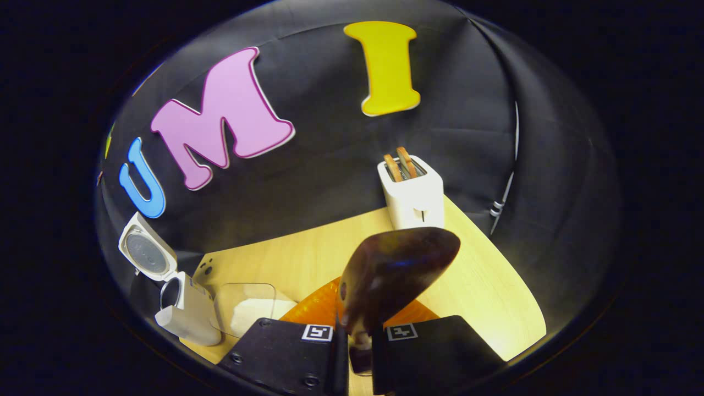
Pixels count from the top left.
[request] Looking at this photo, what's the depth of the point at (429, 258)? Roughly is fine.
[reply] 50 mm
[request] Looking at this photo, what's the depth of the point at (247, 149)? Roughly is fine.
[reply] 332 mm
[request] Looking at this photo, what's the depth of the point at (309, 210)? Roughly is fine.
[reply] 537 mm
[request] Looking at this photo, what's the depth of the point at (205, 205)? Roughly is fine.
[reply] 412 mm
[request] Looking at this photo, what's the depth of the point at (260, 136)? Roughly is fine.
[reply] 320 mm
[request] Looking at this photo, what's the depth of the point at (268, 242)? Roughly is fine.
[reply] 603 mm
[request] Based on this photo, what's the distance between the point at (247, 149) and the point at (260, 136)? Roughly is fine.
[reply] 47 mm
